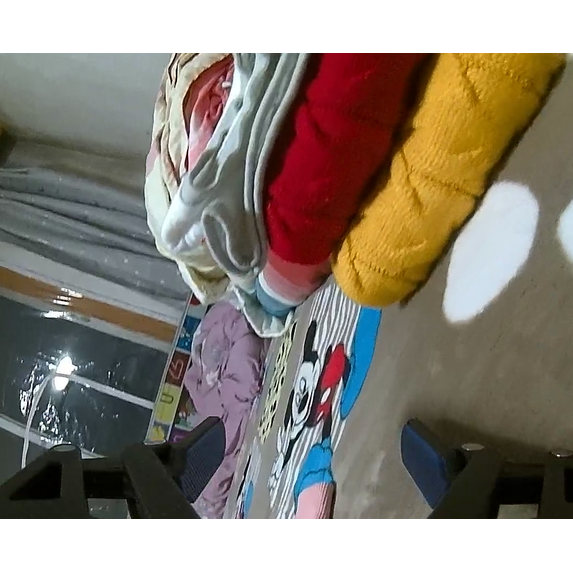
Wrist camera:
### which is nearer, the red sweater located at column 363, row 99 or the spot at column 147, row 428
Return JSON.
{"answer": "red sweater located at column 363, row 99"}

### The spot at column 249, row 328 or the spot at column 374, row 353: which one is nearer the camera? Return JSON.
{"answer": "spot at column 374, row 353"}

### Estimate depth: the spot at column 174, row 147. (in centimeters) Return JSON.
{"answer_cm": 64}

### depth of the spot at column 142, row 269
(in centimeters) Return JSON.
{"answer_cm": 187}

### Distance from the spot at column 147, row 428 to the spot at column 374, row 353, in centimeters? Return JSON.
{"answer_cm": 178}

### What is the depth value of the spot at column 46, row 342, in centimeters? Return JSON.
{"answer_cm": 185}

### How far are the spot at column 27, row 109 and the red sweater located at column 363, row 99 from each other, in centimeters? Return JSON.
{"answer_cm": 215}

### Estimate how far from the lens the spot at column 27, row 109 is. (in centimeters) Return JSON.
{"answer_cm": 164}

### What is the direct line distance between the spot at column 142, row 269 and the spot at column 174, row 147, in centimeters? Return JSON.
{"answer_cm": 133}

